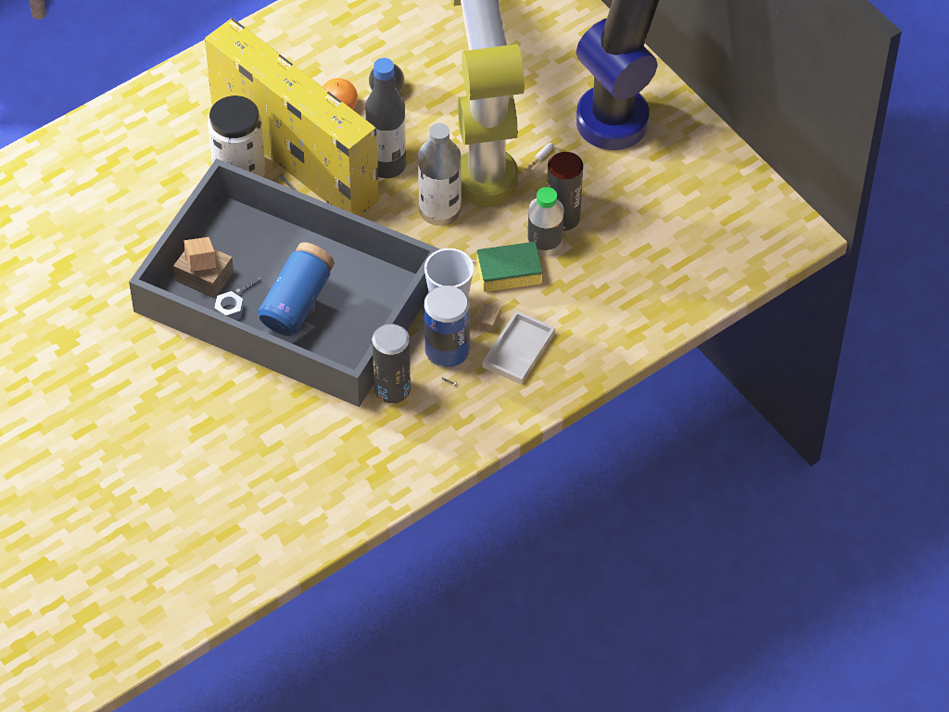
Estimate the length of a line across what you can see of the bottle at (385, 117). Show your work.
True size ≈ 5.7 cm
Edges: (366, 118), (404, 117)
Size in pixels = sqrt((404 - 366)^2 + (118 - 117)^2) = 38 px
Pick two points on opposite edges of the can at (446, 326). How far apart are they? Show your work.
True size ≈ 6.4 cm
Edges: (424, 326), (469, 326)
Size in pixels = 469 - 424 = 45 px
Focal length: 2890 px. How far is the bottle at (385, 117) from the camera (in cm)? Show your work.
Distance from the camera = focal length * true size / size in pixels = 2890 * 5.7 / 38 = 433.5 cm
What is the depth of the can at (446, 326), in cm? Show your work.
Distance from the camera = focal length * true size / size in pixels = 2890 * 6.4 / 45 = 411.0 cm
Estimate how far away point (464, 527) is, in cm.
481.7
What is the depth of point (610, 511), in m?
4.836
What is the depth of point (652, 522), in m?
4.824
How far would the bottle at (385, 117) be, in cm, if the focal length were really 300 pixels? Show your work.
Distance from the camera = focal length * true size / size in pixels = 300 * 5.7 / 38 = 45.0 cm
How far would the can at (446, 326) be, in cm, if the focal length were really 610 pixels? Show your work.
Distance from the camera = focal length * true size / size in pixels = 610 * 6.4 / 45 = 86.8 cm
